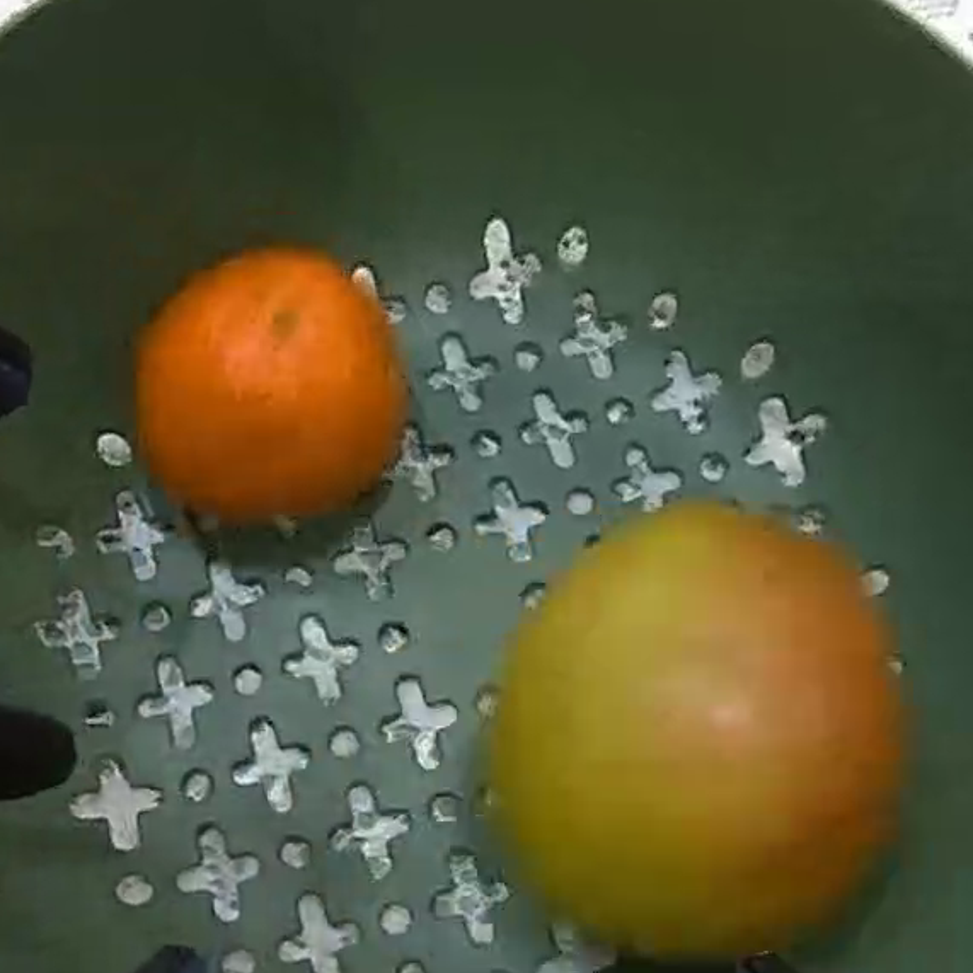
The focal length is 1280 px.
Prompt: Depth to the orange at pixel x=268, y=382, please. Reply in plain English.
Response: Measured from the camera, the orange at pixel x=268, y=382 is 0.198 metres away.

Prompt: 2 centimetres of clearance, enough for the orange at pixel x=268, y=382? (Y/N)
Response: N

